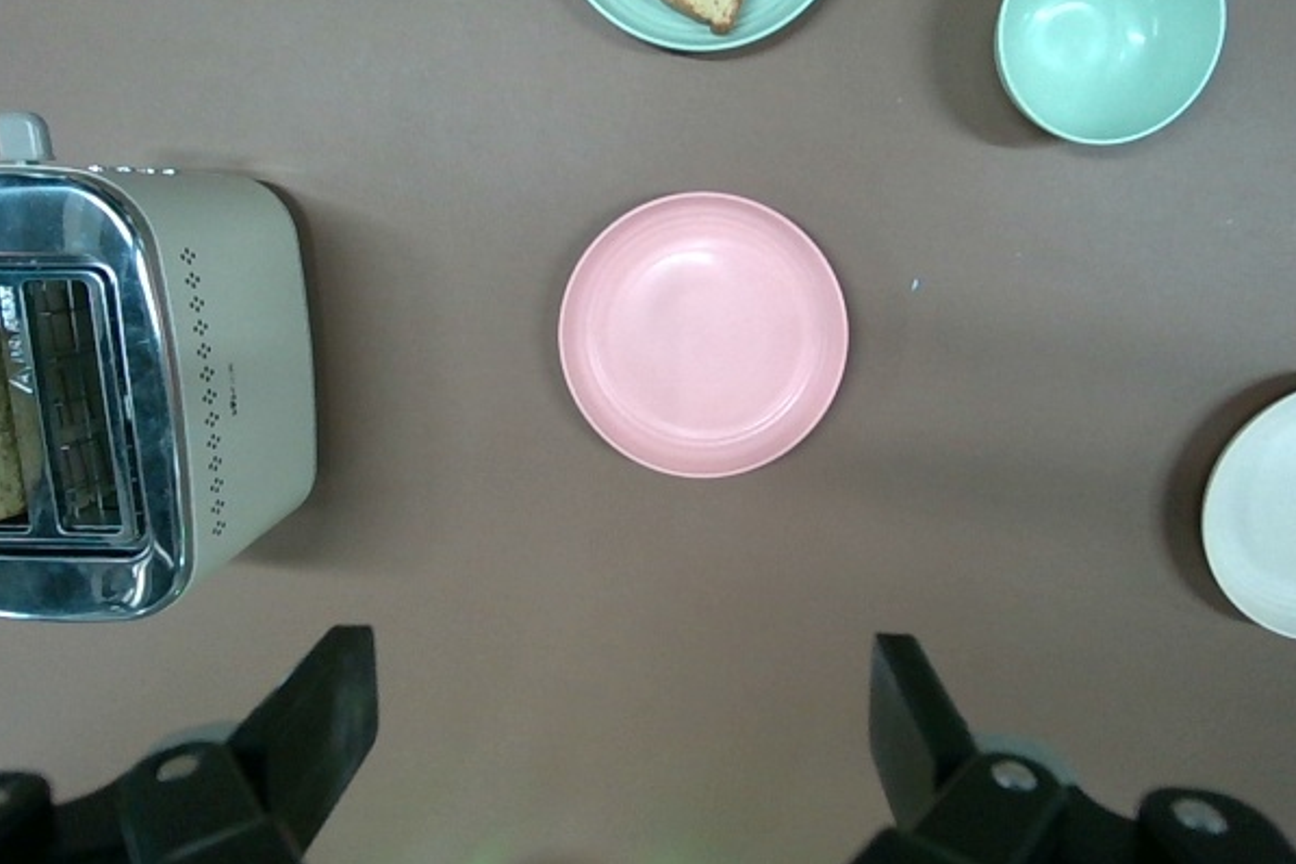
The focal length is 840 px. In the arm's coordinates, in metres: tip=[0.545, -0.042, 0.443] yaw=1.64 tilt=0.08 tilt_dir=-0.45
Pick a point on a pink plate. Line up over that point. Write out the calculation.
Pink plate: at (704, 337)
Where the gripper would land: (687, 352)
Offset right in the image: about 0.012 m
Offset up in the image: about 0.010 m
Image right, in the arm's axes = (cos(yaw), sin(yaw)) = (cos(1.64), sin(1.64)) = (-0.069, 0.998)
Image up, in the arm's axes = (-sin(yaw), cos(yaw)) = (-0.998, -0.069)
Move = offset right * image right + offset up * image up = 0.012 * (-0.069, 0.998) + 0.010 * (-0.998, -0.069) = (-0.011, 0.011) m
Target = tip + move = (0.545, -0.042) + (-0.011, 0.011) = (0.534, -0.031) m
Distance to move = sqrt((-0.011)^2 + 0.011^2) = 0.016 m
Lined up before moving (within 0.02 m)? 0.016 < 0.02, so yes
